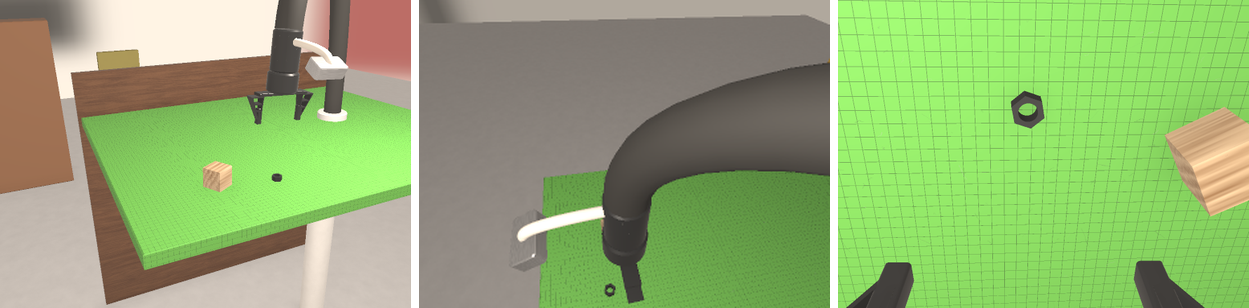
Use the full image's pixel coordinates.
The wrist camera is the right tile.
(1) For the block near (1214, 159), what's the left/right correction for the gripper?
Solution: right 11.2cm
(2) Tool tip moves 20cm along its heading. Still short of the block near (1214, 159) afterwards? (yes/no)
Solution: no
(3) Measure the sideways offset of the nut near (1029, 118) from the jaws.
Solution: right 0.4cm
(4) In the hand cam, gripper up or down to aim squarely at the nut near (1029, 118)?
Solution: up
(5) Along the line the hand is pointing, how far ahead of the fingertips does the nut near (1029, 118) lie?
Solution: 11.6cm
